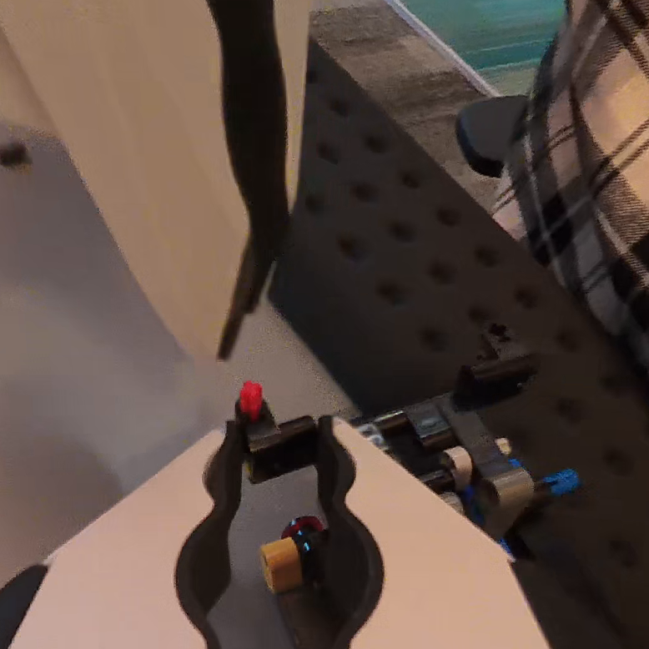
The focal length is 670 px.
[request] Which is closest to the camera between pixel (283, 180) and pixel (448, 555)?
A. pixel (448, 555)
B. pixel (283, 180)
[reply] A
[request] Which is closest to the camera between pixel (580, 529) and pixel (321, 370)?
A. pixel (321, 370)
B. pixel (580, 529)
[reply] B
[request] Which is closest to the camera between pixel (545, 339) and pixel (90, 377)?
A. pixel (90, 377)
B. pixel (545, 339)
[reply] A
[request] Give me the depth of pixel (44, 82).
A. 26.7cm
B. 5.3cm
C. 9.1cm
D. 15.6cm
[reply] C
